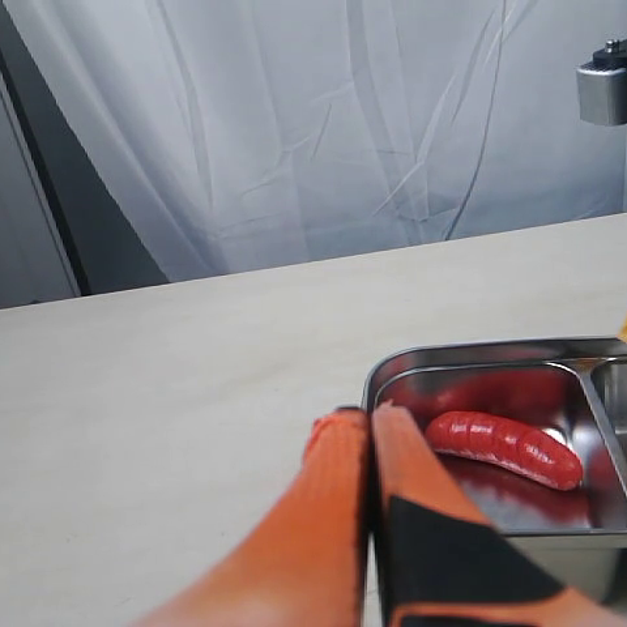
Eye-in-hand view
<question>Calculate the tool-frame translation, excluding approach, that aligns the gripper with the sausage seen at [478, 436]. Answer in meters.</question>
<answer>right 0.069, down 0.153</answer>
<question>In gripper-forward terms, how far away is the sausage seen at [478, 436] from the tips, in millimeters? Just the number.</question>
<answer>235</answer>
